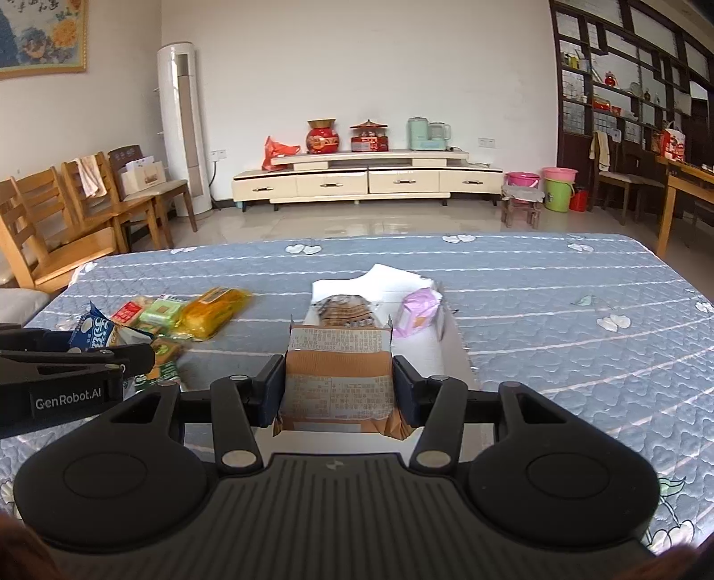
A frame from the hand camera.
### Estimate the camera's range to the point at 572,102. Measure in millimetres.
2147 millimetres

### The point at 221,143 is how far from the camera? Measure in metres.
2.669 metres

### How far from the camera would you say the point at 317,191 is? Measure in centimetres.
258.3 centimetres

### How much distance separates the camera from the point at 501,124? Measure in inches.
93.2 inches

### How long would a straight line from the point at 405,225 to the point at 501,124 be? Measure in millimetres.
1344 millimetres

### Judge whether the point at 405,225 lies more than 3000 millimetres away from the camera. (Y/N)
N

